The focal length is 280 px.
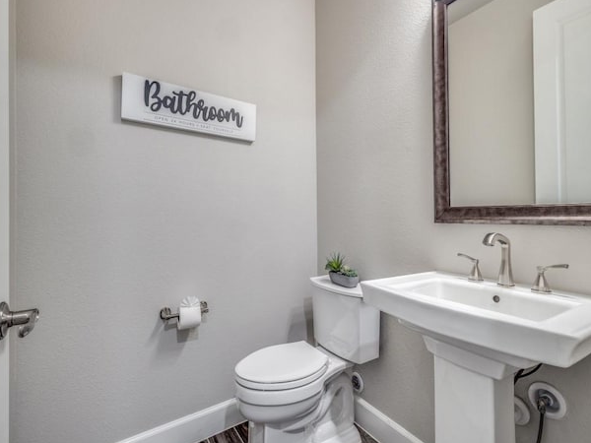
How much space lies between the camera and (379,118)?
1.42 metres

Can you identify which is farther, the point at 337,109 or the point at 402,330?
the point at 337,109

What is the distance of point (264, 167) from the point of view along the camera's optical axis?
164cm

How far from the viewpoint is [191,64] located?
1.41m

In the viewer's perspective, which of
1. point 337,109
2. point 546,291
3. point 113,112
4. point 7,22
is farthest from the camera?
point 337,109

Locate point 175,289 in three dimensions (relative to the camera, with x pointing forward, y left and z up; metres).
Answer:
(1.38, 0.59, -0.33)

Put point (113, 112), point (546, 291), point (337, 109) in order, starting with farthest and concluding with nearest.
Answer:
point (337, 109)
point (113, 112)
point (546, 291)

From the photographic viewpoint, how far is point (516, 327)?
0.59 meters

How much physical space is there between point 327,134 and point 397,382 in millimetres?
1411

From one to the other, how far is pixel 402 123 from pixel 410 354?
1.07m

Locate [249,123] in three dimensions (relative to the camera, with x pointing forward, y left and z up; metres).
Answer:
(1.55, 0.26, 0.55)

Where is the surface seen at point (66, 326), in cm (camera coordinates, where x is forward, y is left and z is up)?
(115, 94, -43)

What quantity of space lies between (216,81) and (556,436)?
1950 millimetres

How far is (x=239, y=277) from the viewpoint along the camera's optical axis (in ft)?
5.14

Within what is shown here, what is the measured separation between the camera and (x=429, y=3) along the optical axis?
1.19 metres

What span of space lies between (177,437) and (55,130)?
1496mm

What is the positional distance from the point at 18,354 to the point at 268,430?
103 cm

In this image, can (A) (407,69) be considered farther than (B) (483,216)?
Yes

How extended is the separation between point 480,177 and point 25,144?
1755 mm

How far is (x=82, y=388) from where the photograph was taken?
1186 millimetres

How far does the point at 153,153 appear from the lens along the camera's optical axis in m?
1.32

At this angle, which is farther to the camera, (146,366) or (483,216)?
(146,366)

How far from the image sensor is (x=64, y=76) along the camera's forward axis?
1.13 m
